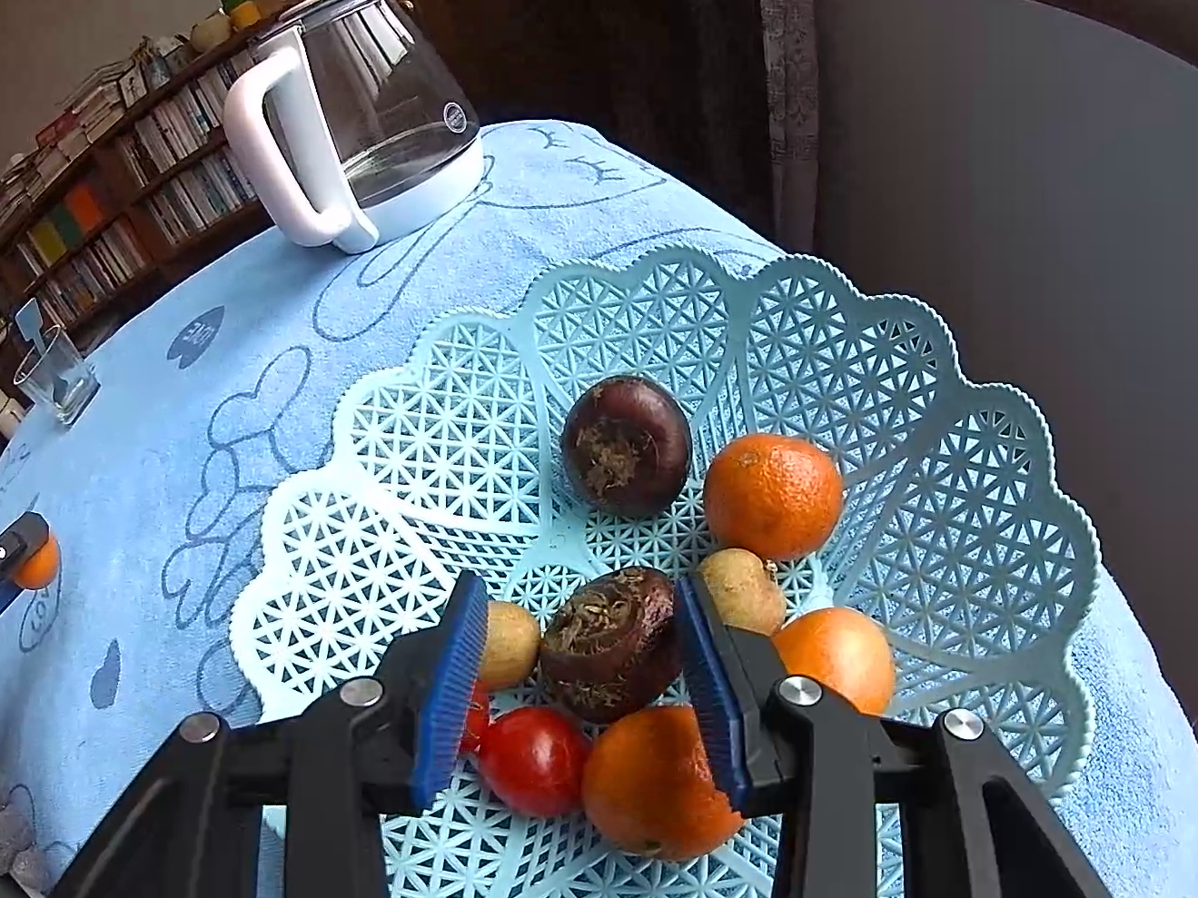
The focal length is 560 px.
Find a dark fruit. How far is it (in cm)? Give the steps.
Location: (624, 436)
Edge pixels: (602, 507), (653, 381)
Size in pixels = √((653 - 602)² + (507 - 381)²) = 136 px
Real size ≈ 4.1 cm
Depth = focal length · real size / size in pixels = 560 · 4.1 / 136 = 16.9 cm
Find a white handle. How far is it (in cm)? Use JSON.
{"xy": [341, 222], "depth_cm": 31.9}
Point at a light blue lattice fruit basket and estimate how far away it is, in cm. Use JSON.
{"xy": [962, 547], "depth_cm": 11.8}
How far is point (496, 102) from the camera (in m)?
1.52
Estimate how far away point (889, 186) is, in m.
0.73
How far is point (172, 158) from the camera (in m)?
1.25
